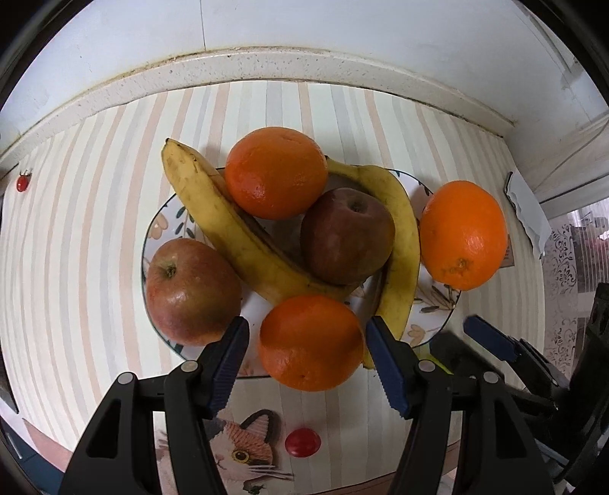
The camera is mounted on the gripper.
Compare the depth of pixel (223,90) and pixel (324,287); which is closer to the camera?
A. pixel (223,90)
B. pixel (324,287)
B.
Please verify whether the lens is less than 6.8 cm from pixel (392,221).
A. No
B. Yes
A.
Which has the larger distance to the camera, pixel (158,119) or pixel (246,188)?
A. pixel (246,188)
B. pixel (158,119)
B.
